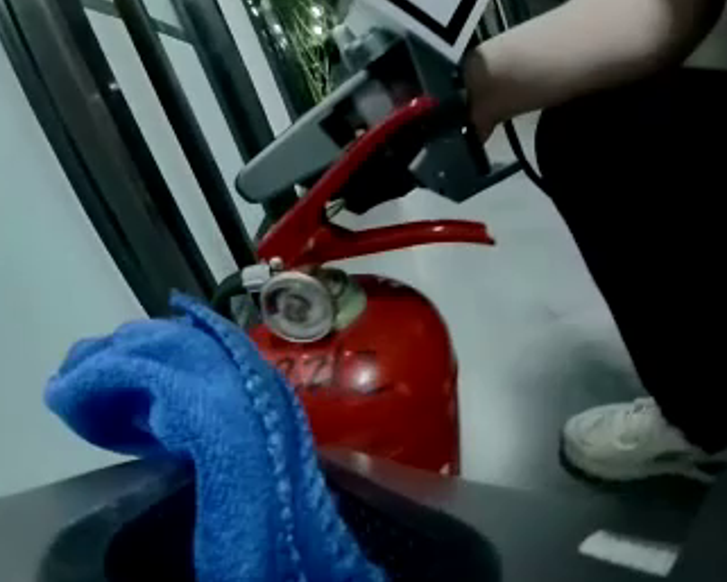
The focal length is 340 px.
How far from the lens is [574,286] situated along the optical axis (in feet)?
2.39

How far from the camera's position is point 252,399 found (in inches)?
3.70

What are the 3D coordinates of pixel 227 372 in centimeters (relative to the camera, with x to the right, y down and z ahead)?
(-4.0, 2.5, 9.5)

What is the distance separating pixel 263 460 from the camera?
0.09 meters

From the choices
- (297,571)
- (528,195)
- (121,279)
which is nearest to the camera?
(297,571)

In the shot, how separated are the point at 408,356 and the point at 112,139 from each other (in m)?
0.32

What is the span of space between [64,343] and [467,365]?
61.7cm

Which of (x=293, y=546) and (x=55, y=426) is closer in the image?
(x=293, y=546)

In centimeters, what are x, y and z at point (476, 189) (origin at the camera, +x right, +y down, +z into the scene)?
(7.5, -6.5, 22.3)

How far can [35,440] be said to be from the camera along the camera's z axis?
18.0cm

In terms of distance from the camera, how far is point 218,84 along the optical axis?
3.023 ft

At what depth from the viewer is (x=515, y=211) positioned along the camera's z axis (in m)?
1.08

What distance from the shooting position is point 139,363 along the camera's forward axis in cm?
8.7

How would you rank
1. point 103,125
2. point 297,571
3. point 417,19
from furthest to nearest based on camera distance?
1. point 103,125
2. point 417,19
3. point 297,571

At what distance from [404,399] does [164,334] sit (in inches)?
4.08

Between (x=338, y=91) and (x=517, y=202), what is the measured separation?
1098 mm

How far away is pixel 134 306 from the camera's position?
34.6cm

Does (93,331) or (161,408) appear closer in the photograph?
(161,408)

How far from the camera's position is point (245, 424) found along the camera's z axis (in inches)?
3.56

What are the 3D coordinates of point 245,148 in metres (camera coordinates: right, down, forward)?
(-0.376, -0.488, 1.048)

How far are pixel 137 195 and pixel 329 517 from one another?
321 mm

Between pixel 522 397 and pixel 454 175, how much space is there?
458 millimetres
